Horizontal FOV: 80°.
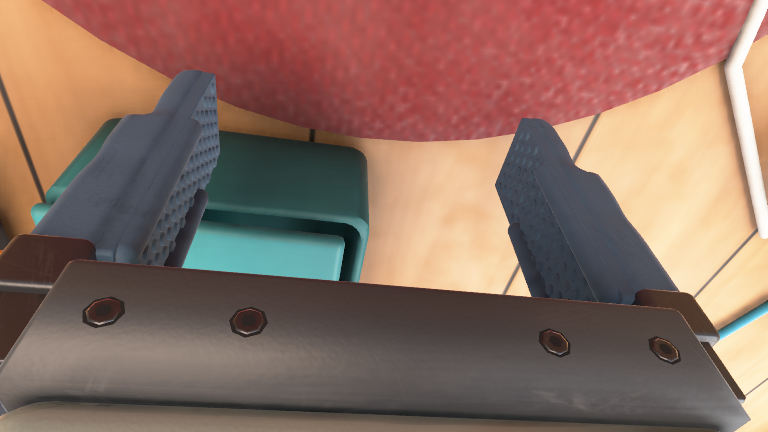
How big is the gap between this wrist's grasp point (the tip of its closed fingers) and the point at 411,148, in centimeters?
5.7

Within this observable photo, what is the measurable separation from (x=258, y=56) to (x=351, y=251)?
8.3 cm

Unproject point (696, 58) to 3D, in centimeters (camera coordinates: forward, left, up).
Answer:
(18.0, -12.2, 6.1)

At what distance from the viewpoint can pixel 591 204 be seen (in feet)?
0.376

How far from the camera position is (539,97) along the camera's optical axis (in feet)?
0.613

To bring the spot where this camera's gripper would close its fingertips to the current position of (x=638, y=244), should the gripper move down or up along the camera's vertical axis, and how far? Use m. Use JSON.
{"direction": "down", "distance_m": 0.033}

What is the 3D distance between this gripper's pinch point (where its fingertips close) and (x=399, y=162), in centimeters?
6.0

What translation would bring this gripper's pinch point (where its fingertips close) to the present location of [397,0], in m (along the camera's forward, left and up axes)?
(0.009, -0.010, 0.048)

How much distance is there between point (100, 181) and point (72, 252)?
0.068ft

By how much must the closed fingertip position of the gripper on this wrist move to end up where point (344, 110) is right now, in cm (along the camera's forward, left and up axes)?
(3.5, 1.1, 1.6)

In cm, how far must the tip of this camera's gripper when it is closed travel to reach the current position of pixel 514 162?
4.8

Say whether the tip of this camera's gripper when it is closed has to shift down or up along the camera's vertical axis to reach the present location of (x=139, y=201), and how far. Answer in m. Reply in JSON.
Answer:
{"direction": "down", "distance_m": 0.024}

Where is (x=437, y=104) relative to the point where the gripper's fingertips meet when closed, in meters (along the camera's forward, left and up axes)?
(0.036, -0.026, 0.018)

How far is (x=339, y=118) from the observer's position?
0.621ft

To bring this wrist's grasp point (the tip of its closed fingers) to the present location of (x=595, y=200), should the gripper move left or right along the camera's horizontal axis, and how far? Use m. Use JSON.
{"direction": "right", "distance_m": 0.058}

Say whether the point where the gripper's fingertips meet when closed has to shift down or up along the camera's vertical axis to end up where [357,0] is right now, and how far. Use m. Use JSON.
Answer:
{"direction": "up", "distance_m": 0.048}

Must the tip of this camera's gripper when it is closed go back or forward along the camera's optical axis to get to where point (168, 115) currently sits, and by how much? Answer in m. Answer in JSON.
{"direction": "back", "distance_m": 0.039}

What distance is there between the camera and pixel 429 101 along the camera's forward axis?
186 millimetres

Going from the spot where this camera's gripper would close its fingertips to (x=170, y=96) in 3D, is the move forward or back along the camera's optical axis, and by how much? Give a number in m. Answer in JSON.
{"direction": "back", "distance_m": 0.031}

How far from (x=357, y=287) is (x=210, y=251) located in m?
0.107
